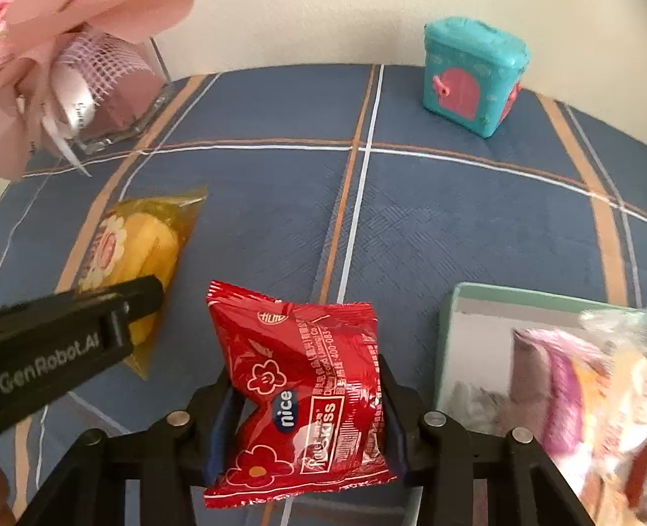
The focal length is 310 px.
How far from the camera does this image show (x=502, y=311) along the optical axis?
5.44 inches

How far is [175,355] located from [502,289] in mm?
180

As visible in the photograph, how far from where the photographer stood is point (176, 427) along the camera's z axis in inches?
2.64

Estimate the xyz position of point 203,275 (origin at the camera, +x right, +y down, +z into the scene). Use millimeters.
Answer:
(-75, 8, 182)

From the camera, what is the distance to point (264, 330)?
3.52 inches

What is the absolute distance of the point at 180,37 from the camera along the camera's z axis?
281mm

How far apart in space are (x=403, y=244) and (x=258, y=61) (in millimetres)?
302

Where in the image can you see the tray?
(451,342)

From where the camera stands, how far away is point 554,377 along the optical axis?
75 mm

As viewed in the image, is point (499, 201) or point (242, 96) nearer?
point (499, 201)

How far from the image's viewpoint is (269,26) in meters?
0.273

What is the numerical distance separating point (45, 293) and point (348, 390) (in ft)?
0.927

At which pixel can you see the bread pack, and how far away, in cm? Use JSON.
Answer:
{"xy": [133, 263], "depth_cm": 11.4}

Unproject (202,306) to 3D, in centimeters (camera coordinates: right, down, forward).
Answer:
(-7.2, 2.6, 17.2)

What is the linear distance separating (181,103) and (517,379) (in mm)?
395

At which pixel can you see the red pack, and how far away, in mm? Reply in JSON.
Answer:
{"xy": [297, 402], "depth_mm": 81}

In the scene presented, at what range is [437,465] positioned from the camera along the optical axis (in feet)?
0.190

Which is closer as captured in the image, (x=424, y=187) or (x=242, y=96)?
(x=424, y=187)

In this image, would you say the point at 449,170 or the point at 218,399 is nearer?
the point at 218,399

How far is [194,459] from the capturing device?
0.199ft
